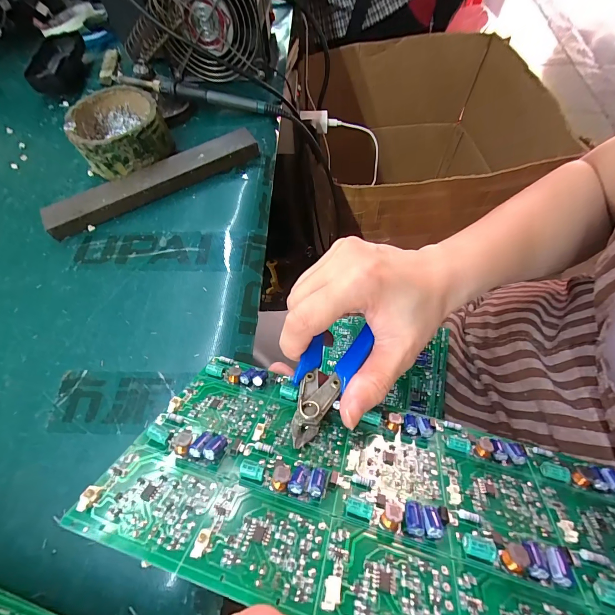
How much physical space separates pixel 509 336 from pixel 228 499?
272 millimetres

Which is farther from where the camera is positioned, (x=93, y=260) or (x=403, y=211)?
(x=403, y=211)

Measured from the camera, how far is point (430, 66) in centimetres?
85.2

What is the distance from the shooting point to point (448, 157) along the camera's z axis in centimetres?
98.9

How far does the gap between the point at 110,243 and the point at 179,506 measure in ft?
0.83

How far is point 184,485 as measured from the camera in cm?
12.8

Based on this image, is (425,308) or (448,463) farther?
(425,308)

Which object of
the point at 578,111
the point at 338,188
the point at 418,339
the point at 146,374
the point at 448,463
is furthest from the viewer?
the point at 578,111

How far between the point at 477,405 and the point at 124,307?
12.25 inches

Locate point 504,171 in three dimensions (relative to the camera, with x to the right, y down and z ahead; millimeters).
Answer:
(350, -242, 572)

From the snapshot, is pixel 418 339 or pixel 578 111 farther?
pixel 578 111

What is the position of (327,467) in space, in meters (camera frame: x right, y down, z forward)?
(0.009, 0.072, 0.145)

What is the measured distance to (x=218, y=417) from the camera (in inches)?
6.38

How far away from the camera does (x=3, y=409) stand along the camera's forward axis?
226 mm

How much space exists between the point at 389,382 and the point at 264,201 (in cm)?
22.3

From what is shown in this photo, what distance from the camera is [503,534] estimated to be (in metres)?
0.13

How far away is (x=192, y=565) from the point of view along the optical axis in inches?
4.12

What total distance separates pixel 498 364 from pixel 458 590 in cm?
22.3

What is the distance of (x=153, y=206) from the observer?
31.3 centimetres

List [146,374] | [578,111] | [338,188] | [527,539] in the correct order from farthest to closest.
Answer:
[578,111] → [338,188] → [146,374] → [527,539]

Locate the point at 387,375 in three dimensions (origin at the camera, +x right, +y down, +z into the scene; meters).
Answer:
(0.042, 0.036, 0.169)

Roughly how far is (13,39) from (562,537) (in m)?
0.77

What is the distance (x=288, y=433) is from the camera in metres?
0.16
